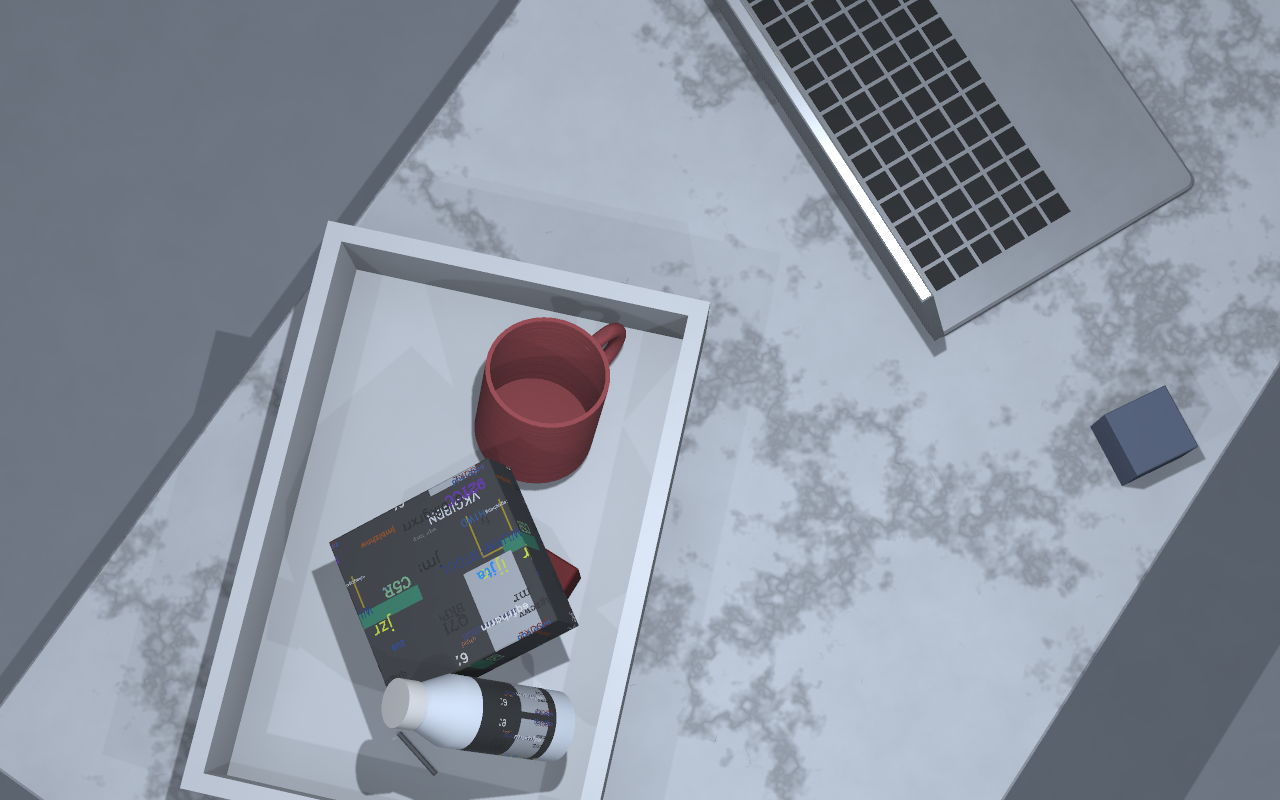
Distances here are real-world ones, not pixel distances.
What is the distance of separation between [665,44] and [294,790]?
0.58 meters

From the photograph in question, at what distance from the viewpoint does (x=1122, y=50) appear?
1.44 meters

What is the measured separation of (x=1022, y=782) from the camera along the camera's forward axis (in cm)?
215.0

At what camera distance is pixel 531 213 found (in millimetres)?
1420

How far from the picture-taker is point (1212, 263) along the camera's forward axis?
4.627ft

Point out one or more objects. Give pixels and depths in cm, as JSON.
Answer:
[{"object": "bottle", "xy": [482, 716], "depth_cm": 122.2}, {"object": "block", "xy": [1143, 435], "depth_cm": 134.0}]

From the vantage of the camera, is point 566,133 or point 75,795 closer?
point 75,795

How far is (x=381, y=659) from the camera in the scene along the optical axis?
126.0 centimetres

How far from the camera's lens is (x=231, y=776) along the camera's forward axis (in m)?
1.33

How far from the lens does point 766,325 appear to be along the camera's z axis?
4.603ft

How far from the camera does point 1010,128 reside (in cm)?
141.7

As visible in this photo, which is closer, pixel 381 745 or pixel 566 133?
pixel 381 745

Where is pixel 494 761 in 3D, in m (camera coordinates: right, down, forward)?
(-0.097, 0.241, 1.342)

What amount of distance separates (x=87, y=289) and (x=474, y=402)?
1.01m

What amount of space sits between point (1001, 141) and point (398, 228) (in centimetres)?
42.8

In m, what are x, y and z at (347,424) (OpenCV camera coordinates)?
(-0.201, 0.017, 1.387)

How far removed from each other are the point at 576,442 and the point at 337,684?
0.23 m
